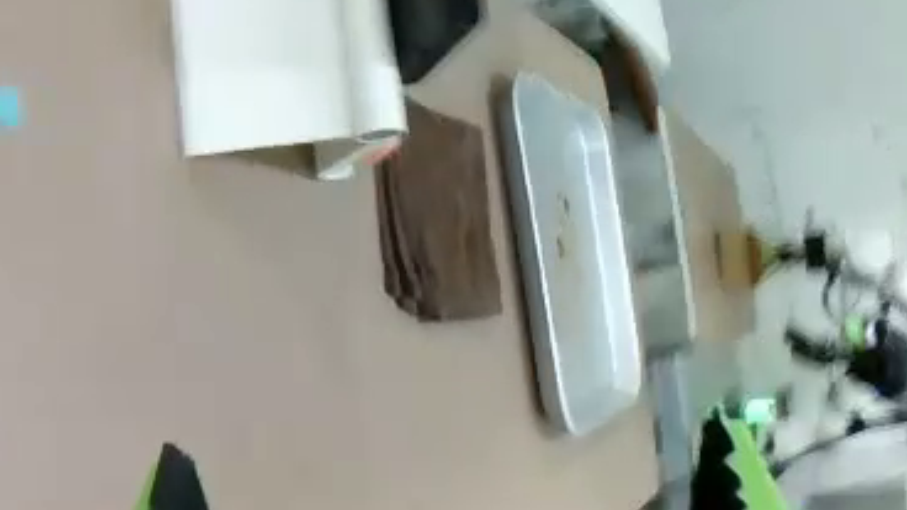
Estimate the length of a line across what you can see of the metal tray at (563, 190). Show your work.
Real size: about 36.5 cm
Opposite edges: (545, 83), (599, 424)
Size in pixels = sqrt((599 - 545)^2 + (424 - 83)^2) = 345 px
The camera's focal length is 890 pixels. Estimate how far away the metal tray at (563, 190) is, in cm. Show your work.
Distance from the camera = focal length * real size / size in pixels = 890 * 36.5 / 345 = 94.2 cm
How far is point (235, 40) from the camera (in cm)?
45.1
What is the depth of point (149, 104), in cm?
42.3
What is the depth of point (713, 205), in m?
2.712
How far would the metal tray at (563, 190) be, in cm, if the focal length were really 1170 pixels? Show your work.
Distance from the camera = focal length * real size / size in pixels = 1170 * 36.5 / 345 = 123.8 cm
